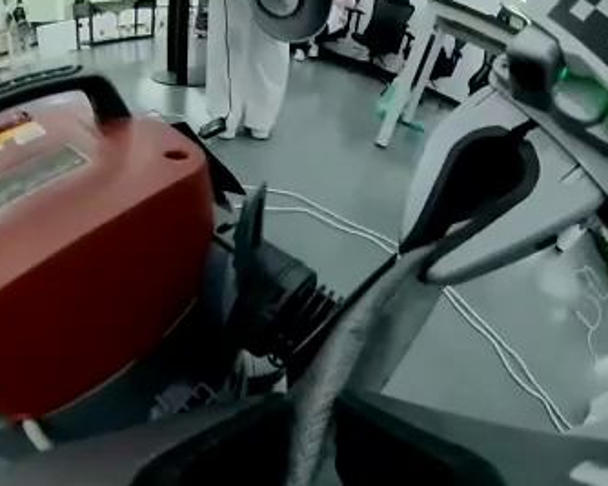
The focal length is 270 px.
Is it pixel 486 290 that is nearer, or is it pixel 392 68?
pixel 486 290

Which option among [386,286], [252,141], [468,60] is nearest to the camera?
[386,286]

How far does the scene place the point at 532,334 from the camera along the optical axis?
67.7 centimetres

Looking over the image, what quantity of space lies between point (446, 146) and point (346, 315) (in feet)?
0.379

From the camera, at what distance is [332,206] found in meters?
0.892

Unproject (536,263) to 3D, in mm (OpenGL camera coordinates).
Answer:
(1013, -72, -987)

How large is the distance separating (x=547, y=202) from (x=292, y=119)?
1.473m

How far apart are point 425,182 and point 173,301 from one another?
15.2cm

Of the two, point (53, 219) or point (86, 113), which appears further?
point (86, 113)

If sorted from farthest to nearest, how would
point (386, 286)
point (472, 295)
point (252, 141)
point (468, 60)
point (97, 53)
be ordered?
point (468, 60)
point (97, 53)
point (252, 141)
point (472, 295)
point (386, 286)

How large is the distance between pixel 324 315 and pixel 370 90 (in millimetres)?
2840

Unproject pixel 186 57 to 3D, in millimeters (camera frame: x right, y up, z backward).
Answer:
(-755, 1214, -1541)

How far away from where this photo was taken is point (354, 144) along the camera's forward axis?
4.344 ft

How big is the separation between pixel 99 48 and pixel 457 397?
427.4 centimetres

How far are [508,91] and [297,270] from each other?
15.4 centimetres

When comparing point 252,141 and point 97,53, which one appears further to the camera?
point 97,53

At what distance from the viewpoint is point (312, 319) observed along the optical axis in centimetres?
13.2

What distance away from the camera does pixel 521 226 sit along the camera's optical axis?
0.112 m

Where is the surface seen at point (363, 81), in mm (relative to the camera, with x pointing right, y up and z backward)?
(630, 1761, -2735)

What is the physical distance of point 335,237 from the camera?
78.4 cm

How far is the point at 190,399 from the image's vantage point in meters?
0.130

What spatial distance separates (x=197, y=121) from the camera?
1.170 meters

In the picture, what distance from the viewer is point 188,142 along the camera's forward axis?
13.7 centimetres
